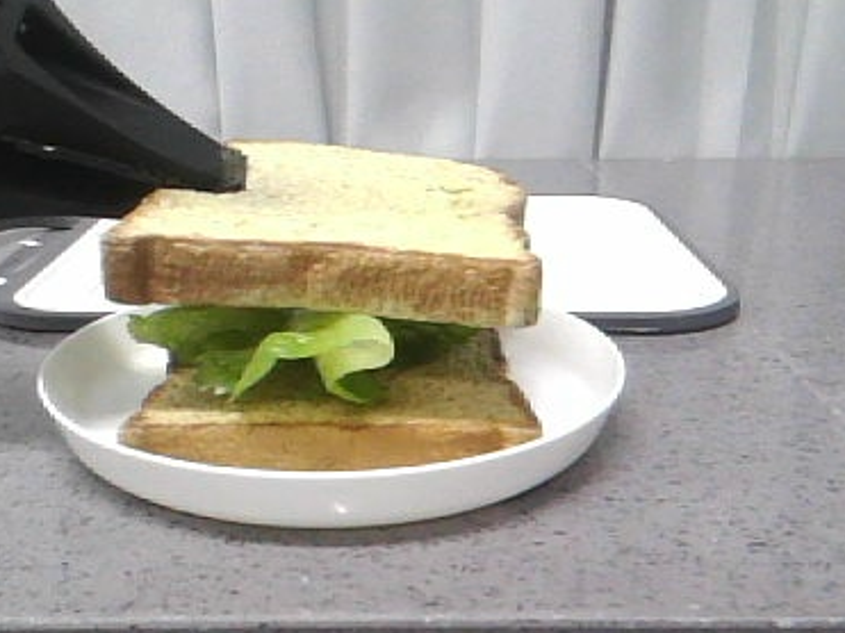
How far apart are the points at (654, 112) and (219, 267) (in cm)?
63.2
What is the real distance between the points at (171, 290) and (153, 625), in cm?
9.0
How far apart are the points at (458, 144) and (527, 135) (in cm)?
5.3
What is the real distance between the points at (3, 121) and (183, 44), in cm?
56.2
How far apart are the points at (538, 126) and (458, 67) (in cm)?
7.5
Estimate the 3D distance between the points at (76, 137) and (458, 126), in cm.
58.7
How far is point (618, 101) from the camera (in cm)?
82.8
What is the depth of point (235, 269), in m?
0.288
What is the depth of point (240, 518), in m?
0.288
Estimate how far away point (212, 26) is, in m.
0.806
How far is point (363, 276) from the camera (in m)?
0.288
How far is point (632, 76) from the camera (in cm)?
81.7
